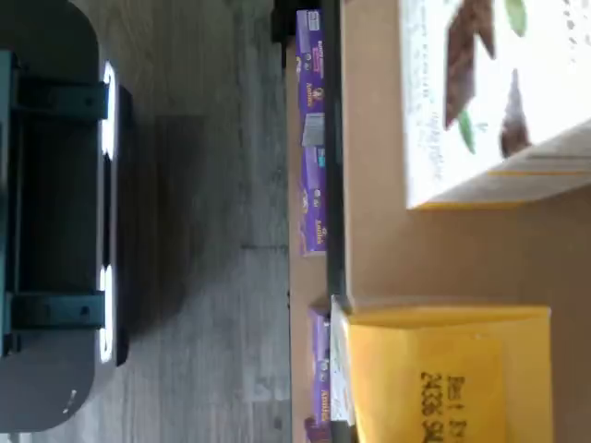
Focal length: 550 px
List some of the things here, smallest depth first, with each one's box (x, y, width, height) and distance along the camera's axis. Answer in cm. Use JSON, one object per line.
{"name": "white box", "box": [400, 0, 191, 208], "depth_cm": 15.6}
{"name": "purple box", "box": [310, 310, 21, 115], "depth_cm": 70.3}
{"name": "purple box", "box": [296, 10, 31, 245], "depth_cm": 73.3}

